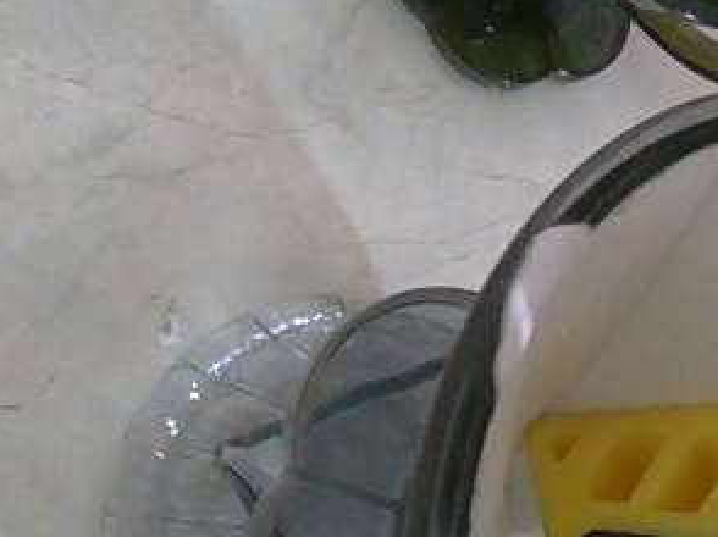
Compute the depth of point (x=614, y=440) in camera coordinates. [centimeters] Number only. 11.2
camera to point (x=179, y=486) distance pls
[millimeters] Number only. 227
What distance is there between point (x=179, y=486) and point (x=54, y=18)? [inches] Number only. 4.4
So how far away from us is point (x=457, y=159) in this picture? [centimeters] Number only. 28.0
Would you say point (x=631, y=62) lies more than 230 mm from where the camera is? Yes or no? yes
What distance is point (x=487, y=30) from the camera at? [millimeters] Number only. 276
